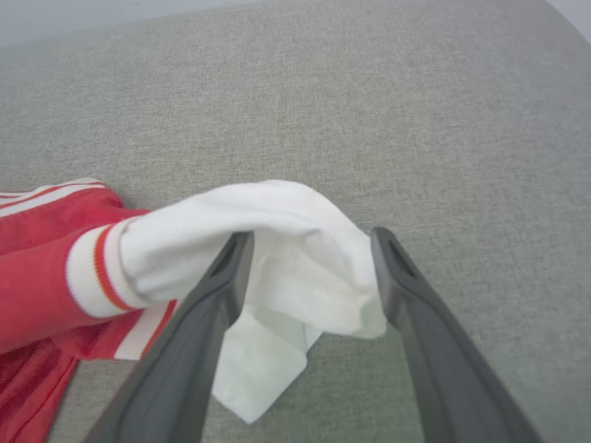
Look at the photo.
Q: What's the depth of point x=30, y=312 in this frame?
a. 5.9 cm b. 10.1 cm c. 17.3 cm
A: b
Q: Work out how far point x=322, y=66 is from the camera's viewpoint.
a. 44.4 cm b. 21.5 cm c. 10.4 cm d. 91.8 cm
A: b
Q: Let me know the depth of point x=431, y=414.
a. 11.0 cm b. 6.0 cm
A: b
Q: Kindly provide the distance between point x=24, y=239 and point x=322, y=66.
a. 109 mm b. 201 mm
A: b
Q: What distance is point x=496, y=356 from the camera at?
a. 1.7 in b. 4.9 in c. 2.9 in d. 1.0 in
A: b
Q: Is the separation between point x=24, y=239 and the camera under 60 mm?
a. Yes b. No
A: b
